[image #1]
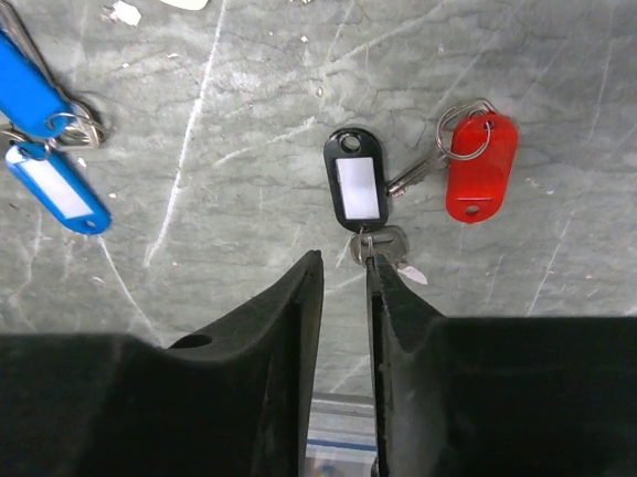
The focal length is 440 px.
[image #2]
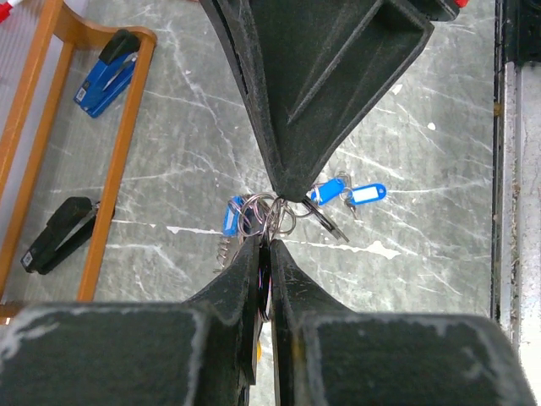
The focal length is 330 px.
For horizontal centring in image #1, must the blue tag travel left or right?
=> Right
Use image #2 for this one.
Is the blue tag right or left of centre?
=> Right
